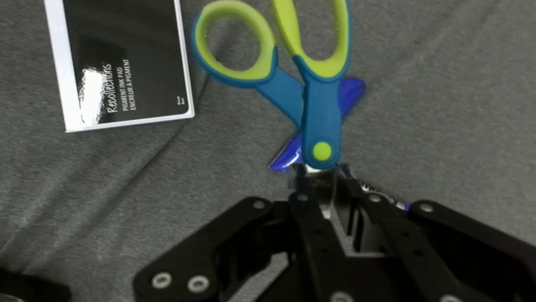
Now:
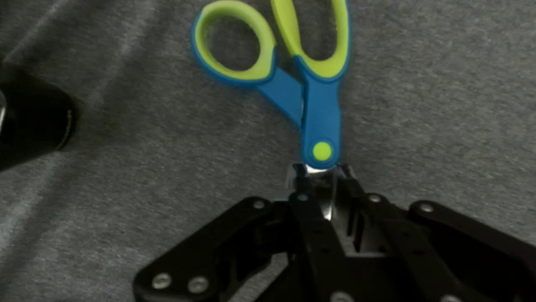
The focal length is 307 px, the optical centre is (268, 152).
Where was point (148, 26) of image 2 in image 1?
[110, 243]
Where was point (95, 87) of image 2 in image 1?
[80, 280]
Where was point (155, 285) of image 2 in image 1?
on the gripper
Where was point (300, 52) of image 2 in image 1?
moved
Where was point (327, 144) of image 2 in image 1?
moved
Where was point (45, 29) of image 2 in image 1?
[48, 253]
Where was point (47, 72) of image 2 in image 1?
[50, 276]
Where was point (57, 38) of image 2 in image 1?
[56, 257]
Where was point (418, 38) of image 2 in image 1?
hidden
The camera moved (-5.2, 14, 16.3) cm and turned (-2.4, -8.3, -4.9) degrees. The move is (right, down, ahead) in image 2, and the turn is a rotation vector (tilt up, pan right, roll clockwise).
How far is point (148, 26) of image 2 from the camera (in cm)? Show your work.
Same point in image 1: (110, 243)
Lens distortion: small
With the camera's turn undone = (110, 243) rotated by (2.4, 8.3, 4.9) degrees = (158, 213)
Parallax in y = 213 − 26 = 187 px
Pixels from centre = 213 − 152 = 61 px
Depth = (focal length × move down − pixels from centre × move ahead) / parallax = (307 × 14 − 61 × 16.3) / 187 = (4298 − 994.3) / 187 = 3303.7 / 187 = 17.7 cm
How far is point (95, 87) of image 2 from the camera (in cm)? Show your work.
Same point in image 1: (80, 280)
Lens distortion: small
With the camera's turn undone = (80, 280) rotated by (2.4, 8.3, 4.9) degrees = (130, 243)
Parallax in y = 243 − 87 = 156 px
Pixels from centre = 243 − 152 = 91 px
Depth = (focal length × move down − pixels from centre × move ahead) / parallax = (307 × 14 − 91 × 16.3) / 156 = (4298 − 1483.3) / 156 = 2814.7 / 156 = 18.0 cm
